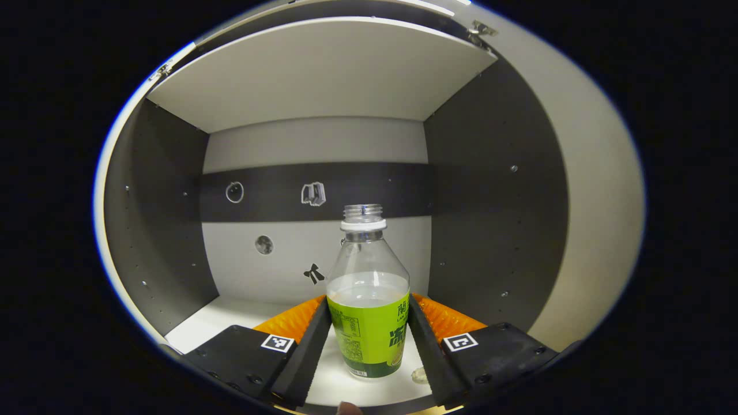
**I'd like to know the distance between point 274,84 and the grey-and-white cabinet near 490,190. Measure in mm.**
340 mm

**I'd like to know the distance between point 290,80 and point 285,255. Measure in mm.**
336 mm

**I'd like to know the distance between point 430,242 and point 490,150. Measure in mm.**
233 mm

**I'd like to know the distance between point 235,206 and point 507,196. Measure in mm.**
432 mm

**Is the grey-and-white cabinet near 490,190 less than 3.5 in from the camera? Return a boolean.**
false

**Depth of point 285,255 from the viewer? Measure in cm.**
31.1 cm

